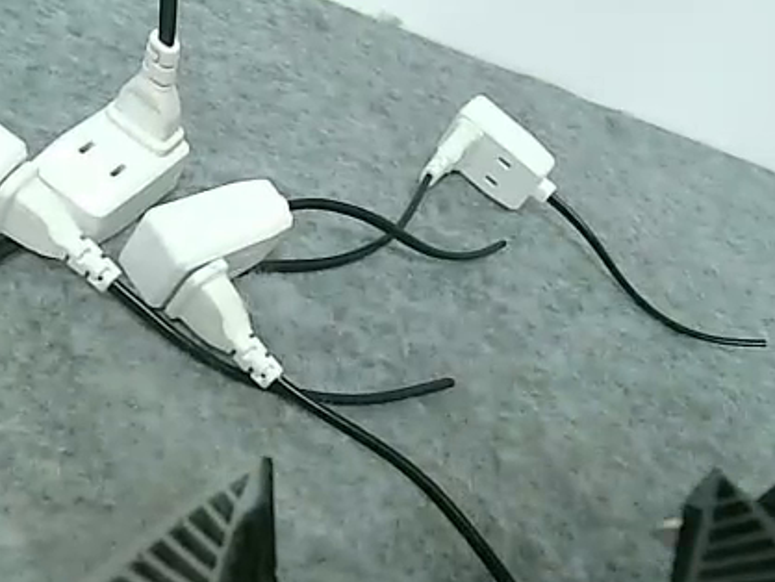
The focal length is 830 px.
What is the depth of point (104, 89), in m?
0.31
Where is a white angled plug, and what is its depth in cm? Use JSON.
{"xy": [201, 241], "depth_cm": 24.1}
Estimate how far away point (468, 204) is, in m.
0.38
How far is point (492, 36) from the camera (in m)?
0.48
